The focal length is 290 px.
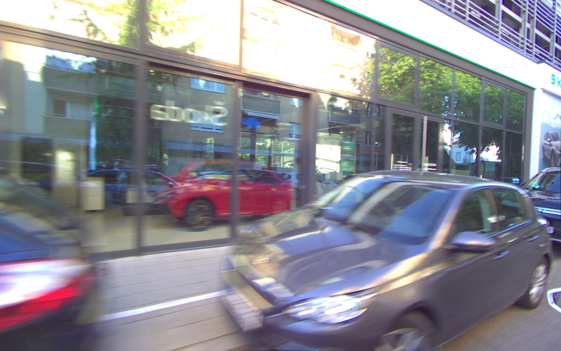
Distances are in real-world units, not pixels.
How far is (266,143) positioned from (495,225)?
20107 millimetres

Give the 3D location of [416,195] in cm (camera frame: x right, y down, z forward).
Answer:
(205, 26, 441)

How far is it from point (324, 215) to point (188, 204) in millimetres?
4893

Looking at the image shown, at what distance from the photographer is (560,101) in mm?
13242

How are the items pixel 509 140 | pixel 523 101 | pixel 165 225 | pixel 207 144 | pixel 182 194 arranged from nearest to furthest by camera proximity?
pixel 182 194 < pixel 165 225 < pixel 523 101 < pixel 207 144 < pixel 509 140

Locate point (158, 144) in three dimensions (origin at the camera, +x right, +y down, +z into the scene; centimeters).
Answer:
(-769, -200, 1787)

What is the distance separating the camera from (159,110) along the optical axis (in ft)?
65.0

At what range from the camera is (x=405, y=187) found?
9.82ft

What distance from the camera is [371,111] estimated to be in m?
7.01

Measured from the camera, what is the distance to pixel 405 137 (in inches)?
841

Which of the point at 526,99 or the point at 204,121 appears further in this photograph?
the point at 204,121

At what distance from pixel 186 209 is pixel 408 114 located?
629 cm

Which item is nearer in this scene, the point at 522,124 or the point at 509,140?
the point at 522,124

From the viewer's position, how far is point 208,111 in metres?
20.5

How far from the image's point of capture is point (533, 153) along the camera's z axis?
1176 centimetres

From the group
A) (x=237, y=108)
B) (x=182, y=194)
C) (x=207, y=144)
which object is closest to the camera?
(x=237, y=108)

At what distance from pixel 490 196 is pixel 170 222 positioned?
647 centimetres

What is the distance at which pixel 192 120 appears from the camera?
19.9 m

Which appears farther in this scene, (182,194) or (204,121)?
(204,121)

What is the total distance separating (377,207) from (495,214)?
4.69 feet

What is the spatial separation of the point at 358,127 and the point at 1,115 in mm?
26545

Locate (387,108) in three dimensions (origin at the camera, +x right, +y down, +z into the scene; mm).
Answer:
(2659, -1691, 7303)

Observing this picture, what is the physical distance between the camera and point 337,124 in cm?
2779
